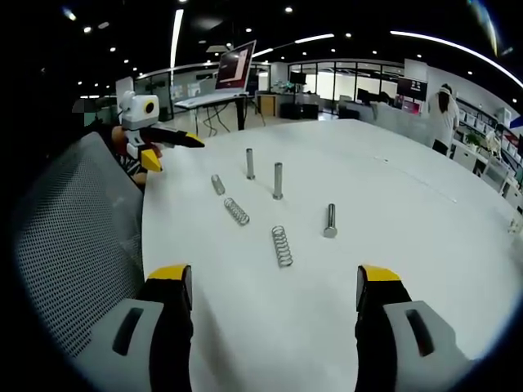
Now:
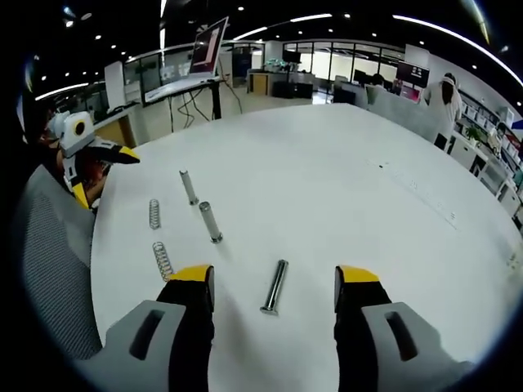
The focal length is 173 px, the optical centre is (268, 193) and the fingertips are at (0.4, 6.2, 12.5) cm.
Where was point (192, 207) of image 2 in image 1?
[250, 181]
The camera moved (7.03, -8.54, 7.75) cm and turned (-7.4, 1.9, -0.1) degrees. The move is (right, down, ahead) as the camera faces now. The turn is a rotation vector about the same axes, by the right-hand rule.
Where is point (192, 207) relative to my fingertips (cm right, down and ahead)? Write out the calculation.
Match in image 1: (250, 181)
Lens distortion: too large to triangulate
Depth by eye: about 24.0 cm
Right of the camera: about -11.3 cm
Down from the camera: about 2.2 cm
Offset = (right, down, depth) - fingertips = (-11.3, 2.2, 24.0) - (0.4, 6.2, 12.5) = (-11.7, -4.0, 11.5) cm
Between the fingers? no
